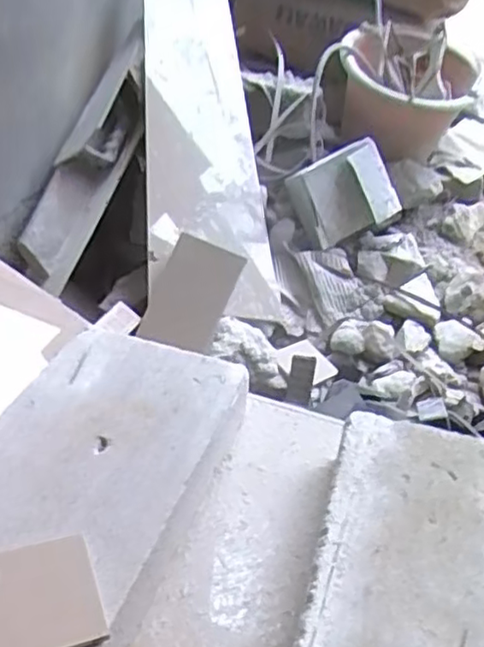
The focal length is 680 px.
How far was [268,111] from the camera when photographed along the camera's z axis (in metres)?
1.070

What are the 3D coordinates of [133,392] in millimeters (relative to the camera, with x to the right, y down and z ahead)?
(-110, 70, 679)

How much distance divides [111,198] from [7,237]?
0.515 feet

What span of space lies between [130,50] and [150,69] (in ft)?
0.114

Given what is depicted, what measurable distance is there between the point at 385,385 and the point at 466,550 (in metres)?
0.398

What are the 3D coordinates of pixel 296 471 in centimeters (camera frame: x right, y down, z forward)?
(5.8, 15.8, 71.2)

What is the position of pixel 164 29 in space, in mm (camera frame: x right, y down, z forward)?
(-109, -405, 1000)

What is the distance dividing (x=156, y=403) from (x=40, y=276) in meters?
0.392

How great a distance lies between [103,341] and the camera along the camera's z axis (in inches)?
29.51

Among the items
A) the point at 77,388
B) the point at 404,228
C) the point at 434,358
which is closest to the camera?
the point at 77,388

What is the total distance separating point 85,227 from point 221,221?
7.65 inches

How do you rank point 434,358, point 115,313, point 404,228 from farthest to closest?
point 404,228 > point 434,358 > point 115,313

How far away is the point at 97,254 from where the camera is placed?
99.3cm

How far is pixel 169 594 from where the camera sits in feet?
1.876

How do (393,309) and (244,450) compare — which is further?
(393,309)

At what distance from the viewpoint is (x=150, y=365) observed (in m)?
0.713

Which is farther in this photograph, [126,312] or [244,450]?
[126,312]

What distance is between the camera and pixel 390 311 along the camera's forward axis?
102.3 cm

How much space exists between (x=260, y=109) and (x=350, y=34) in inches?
8.26

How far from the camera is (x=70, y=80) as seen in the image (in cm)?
100.1

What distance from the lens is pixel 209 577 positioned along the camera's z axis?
59.4 centimetres

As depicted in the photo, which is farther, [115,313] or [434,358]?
[434,358]

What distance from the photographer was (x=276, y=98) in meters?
1.067
